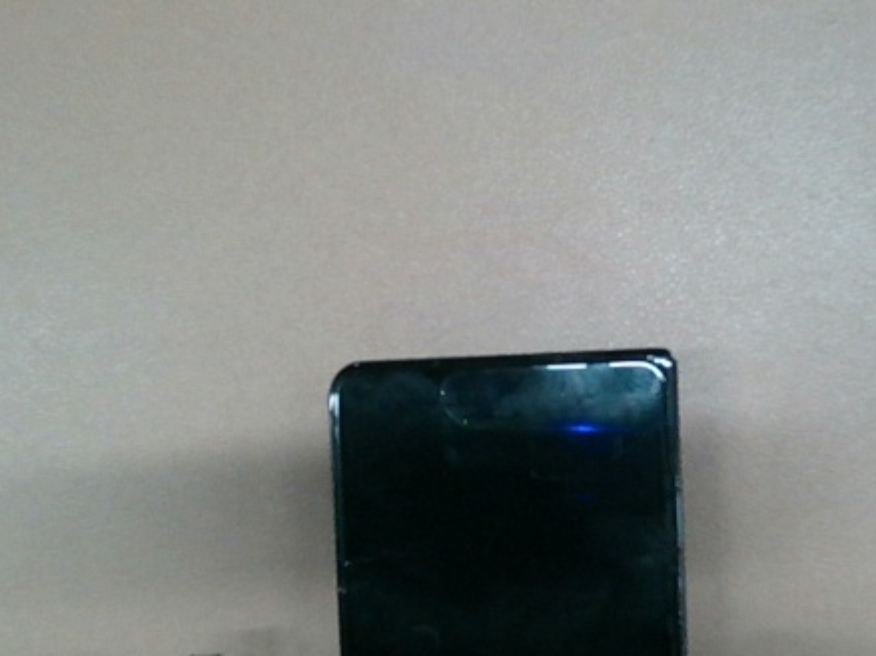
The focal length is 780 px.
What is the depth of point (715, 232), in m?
0.16
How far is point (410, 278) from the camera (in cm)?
16.8
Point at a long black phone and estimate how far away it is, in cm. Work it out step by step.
Location: (511, 491)
Endpoints: (340, 621), (681, 608)
Size in the image = sqrt((681 - 340)^2 + (621 - 608)^2) = 341 px
Real size ≈ 6.6 cm
Depth = focal length * real size / size in the image = 780 * 6.6 / 341 = 15.1 cm
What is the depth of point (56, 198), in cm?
17.6
